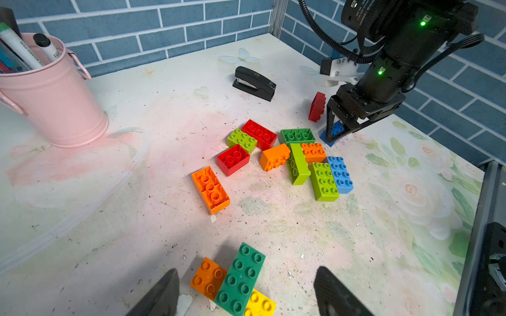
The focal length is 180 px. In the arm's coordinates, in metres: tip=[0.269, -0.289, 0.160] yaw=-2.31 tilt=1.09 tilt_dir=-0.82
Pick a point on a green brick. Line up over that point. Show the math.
Green brick: at (241, 279)
Where the gripper would land: (229, 286)
Offset right in the image ≈ 0.012 m
Offset up in the image ≈ 0.007 m
Image right, in the arm's axes = (cos(yaw), sin(yaw)) = (cos(-2.31), sin(-2.31)) = (-0.674, -0.739)
Image up, in the arm's axes = (-sin(yaw), cos(yaw)) = (0.739, -0.674)
Move = offset right × image right + offset up × image up = 0.012 × (-0.674, -0.739) + 0.007 × (0.739, -0.674) = (-0.003, -0.014) m
Goal = tip + move = (0.269, -0.289) + (-0.003, -0.014) = (0.266, -0.303) m
Length of the move = √((-0.003)² + (-0.014)²) = 0.014 m
Lined up before the move (within 0.02 m)? 0.014 < 0.02, so yes
